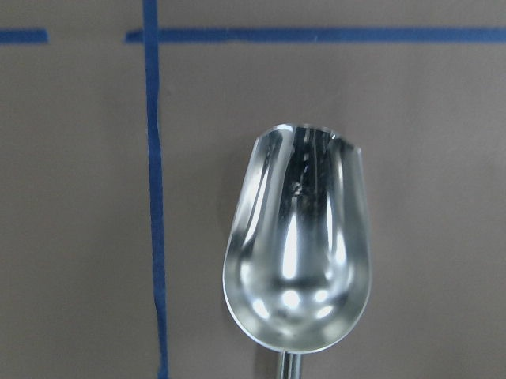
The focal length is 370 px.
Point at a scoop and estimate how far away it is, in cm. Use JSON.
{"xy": [297, 268], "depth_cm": 25.1}
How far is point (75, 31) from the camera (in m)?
0.25
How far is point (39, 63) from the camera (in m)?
0.26
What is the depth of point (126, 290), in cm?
28.6
